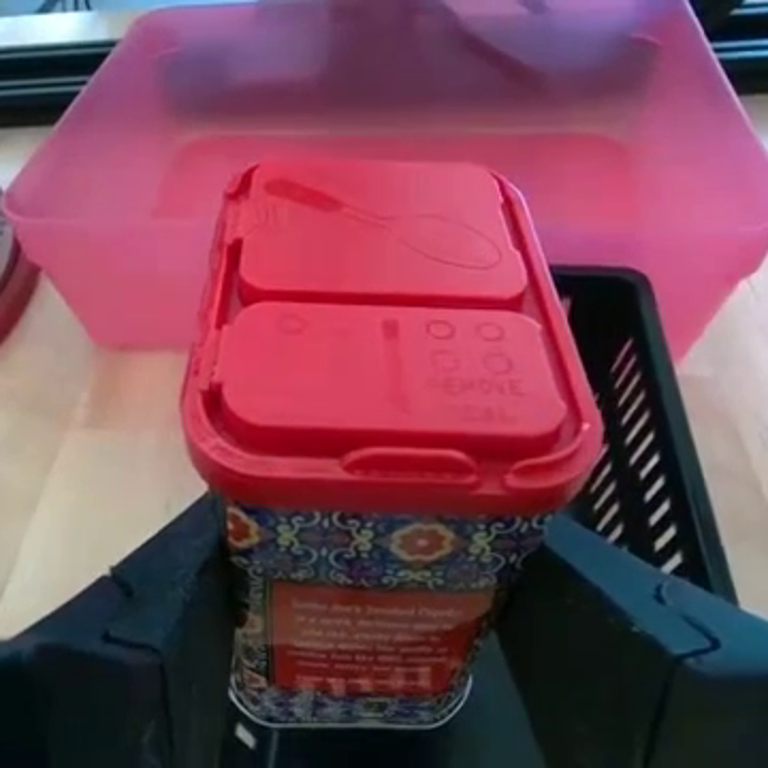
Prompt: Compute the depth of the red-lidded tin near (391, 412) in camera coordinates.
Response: Maybe 7 centimeters.

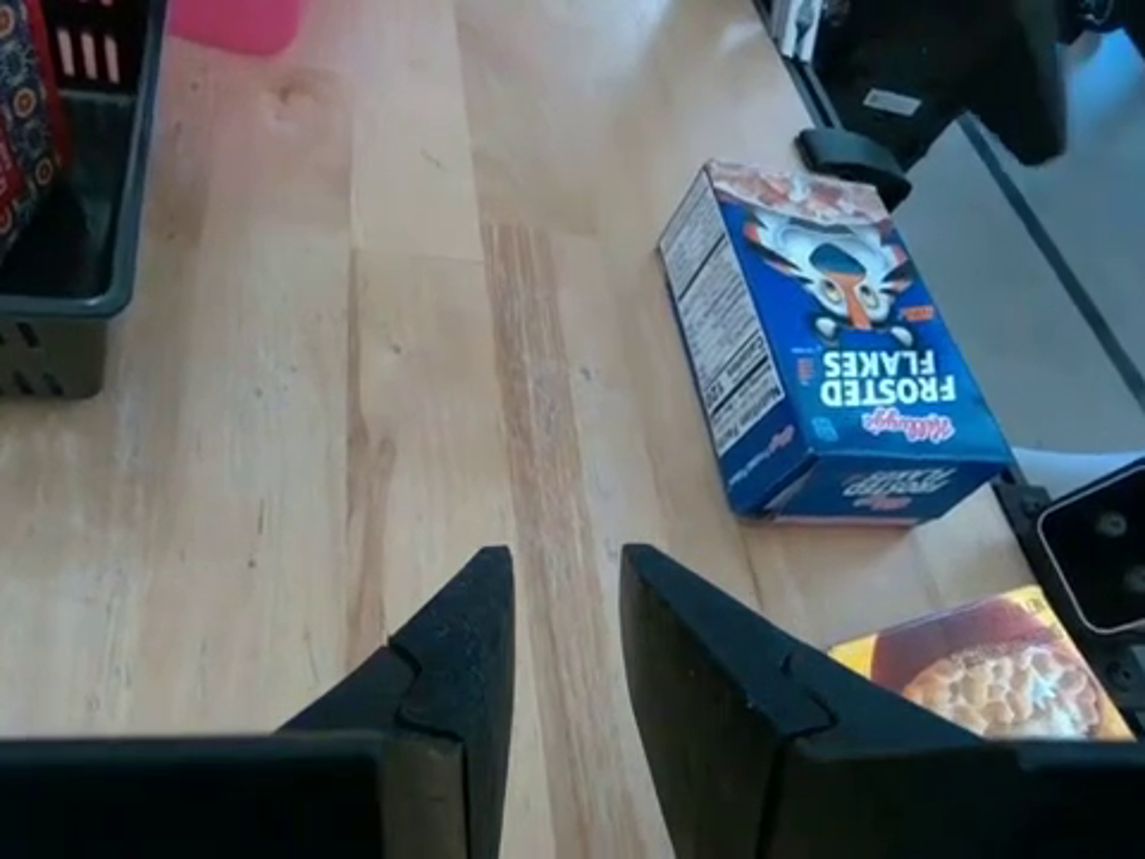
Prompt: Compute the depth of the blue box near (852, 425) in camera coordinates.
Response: Maybe 22 centimeters.

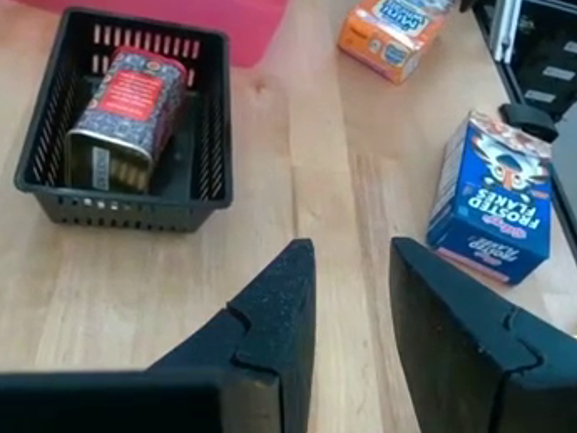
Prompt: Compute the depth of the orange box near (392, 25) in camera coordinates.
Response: Maybe 48 centimeters.

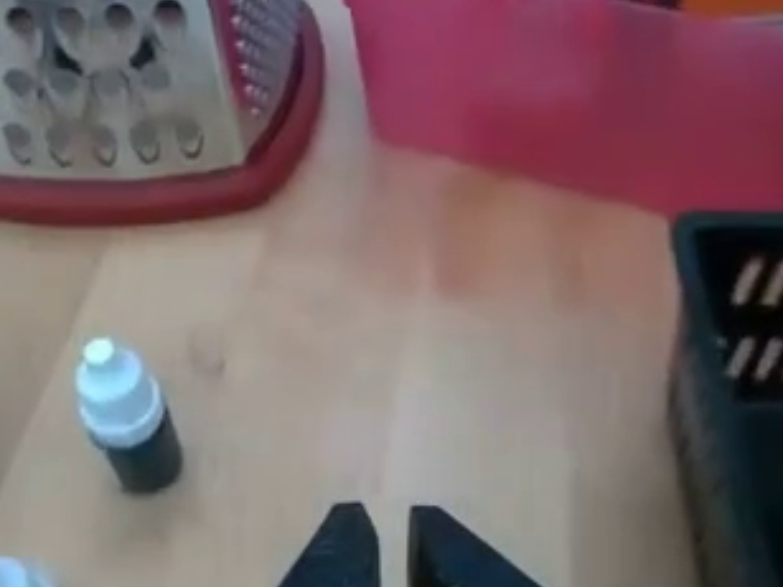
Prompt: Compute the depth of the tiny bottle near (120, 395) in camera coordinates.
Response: Maybe 17 centimeters.

